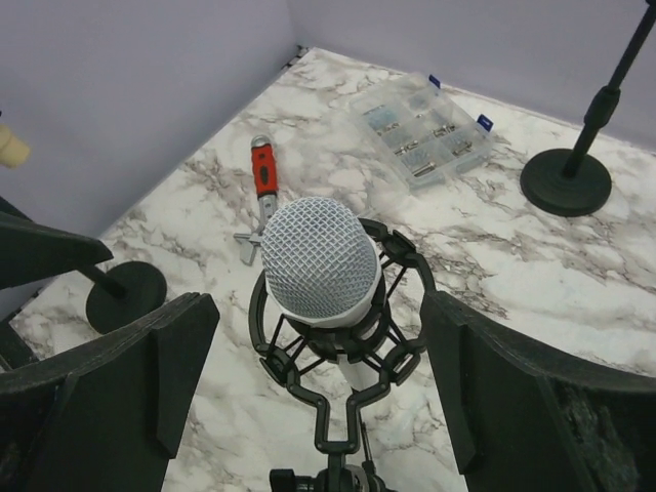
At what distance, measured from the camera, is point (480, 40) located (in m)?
0.60

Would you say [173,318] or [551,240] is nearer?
[173,318]

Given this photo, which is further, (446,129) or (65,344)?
(446,129)

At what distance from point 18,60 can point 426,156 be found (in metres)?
0.52

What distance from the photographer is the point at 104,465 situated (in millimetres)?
81

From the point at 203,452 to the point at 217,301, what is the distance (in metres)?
0.18

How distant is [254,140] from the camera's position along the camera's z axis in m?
0.67

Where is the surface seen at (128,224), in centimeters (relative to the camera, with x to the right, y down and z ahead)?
(-31.5, -3.6, 62.3)

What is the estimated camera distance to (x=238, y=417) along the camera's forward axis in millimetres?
445

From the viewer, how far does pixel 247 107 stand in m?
0.73

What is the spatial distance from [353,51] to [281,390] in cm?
62.4

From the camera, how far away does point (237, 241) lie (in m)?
0.57

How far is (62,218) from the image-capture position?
1.957 feet

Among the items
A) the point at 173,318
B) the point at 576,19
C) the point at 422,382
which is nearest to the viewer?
the point at 173,318

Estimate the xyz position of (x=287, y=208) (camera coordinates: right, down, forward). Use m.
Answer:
(-0.016, -0.015, 0.154)

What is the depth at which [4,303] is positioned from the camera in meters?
0.58

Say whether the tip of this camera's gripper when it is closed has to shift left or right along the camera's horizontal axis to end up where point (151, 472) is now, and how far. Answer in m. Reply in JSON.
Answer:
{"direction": "left", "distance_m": 0.040}

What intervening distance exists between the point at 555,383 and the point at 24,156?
41.8cm

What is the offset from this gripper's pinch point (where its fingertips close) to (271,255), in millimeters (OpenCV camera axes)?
(-17, -17, 4)

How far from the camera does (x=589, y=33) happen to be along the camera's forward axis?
0.50m

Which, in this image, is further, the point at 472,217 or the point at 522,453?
the point at 472,217

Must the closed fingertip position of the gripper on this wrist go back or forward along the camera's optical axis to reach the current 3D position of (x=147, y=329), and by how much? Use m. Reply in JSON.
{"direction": "back", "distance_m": 0.045}

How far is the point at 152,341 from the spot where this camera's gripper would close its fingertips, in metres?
0.06

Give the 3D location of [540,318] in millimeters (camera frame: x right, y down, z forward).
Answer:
(238, 79, 452)

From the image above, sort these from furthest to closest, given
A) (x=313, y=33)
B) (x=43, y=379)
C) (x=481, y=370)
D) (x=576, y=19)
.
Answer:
(x=313, y=33), (x=576, y=19), (x=481, y=370), (x=43, y=379)

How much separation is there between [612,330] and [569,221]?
0.15m

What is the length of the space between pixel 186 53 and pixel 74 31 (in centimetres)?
16.9
